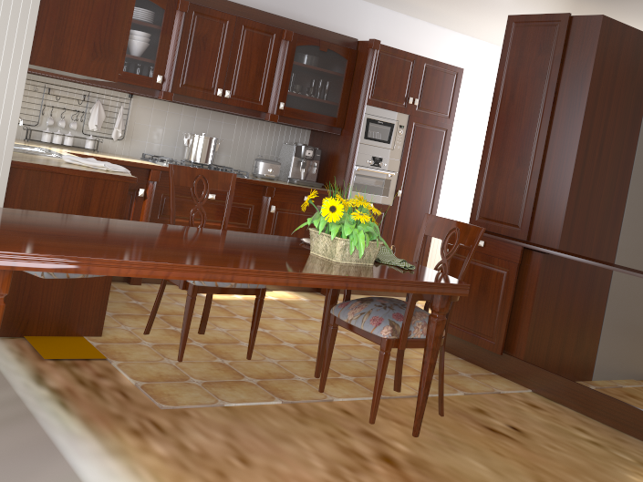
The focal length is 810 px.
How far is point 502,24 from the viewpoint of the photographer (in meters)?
6.63

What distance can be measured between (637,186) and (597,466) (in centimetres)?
212

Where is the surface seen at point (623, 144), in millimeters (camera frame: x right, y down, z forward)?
(1850, -589, 4832)

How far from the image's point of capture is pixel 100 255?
207 centimetres

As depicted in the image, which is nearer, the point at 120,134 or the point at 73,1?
the point at 73,1

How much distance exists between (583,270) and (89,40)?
308cm

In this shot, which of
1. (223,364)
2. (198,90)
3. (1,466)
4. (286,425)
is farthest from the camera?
(198,90)

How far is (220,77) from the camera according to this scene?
5.68 m

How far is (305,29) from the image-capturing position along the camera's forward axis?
6000 mm

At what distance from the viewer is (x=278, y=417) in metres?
3.44

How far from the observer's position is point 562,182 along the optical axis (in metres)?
4.67

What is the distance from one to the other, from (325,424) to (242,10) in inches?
131

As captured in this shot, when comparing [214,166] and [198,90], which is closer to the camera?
[198,90]

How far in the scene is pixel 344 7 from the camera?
263 inches

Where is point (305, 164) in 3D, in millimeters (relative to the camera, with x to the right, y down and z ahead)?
(-128, -599, 6275)

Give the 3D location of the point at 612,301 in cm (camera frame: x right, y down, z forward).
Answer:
(183, 38, 506)

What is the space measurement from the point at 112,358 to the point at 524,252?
237 centimetres

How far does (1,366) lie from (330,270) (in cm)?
169

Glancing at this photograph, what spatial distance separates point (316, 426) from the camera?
3.41 meters

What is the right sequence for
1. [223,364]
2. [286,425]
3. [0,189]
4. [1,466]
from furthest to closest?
[223,364]
[0,189]
[286,425]
[1,466]

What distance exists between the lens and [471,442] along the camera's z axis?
11.7ft

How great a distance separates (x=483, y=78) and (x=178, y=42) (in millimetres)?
3458

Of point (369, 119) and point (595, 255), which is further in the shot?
point (369, 119)
